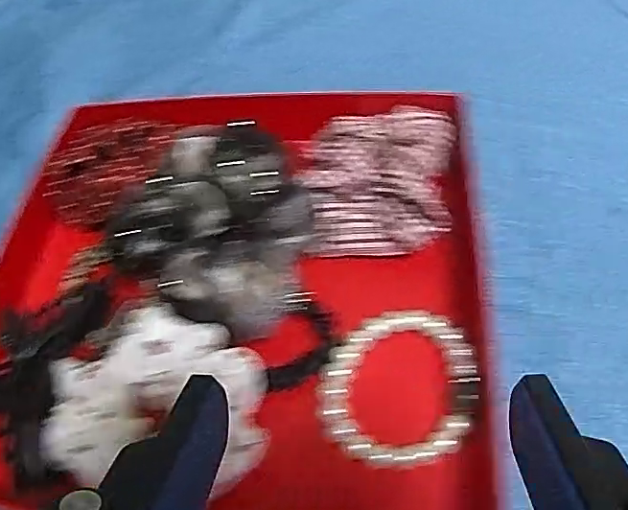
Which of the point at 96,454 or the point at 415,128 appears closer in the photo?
the point at 96,454

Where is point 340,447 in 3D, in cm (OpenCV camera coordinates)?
(1.0, 7.6, 22.4)

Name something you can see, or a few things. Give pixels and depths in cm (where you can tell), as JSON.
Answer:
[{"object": "pearl bracelet", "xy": [402, 390]}, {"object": "grey-black scrunchie", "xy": [208, 230], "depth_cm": 23.9}, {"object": "blue cloth", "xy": [568, 43], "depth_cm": 37.4}, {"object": "checked scrunchie", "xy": [385, 192], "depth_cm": 27.4}, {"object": "white scrunchie", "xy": [146, 395], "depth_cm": 21.9}, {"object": "red tray", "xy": [476, 283], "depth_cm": 24.0}]

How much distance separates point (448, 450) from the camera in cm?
21.4

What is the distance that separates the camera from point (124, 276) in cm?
25.7

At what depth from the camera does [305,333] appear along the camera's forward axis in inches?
10.08

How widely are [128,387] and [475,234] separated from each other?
158 mm

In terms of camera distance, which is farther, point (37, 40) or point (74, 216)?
point (37, 40)

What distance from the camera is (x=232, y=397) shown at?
0.22m

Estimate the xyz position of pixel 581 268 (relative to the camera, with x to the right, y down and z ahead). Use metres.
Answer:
(0.129, 0.007, 0.265)

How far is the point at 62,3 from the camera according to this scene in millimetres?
486

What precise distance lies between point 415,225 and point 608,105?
0.572 feet

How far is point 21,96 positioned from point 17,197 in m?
0.11

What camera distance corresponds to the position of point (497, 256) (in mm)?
277

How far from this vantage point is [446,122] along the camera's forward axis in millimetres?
299

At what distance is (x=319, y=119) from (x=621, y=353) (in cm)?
19.9

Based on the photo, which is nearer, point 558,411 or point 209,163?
point 558,411

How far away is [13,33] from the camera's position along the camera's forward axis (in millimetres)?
461
